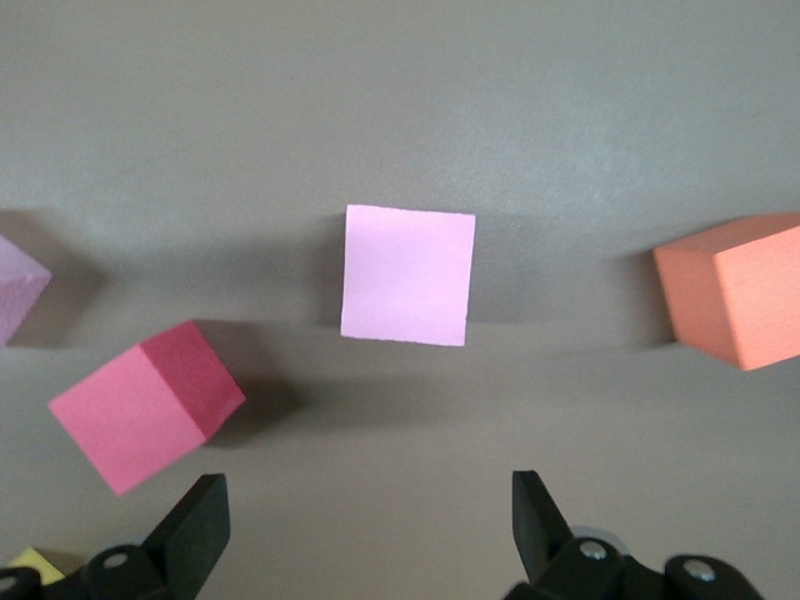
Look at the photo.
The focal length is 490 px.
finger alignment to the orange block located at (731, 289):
right: 6.4 inches, then up: 2.3 inches
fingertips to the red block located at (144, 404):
5.5 inches
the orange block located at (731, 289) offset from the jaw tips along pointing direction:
2.5 inches
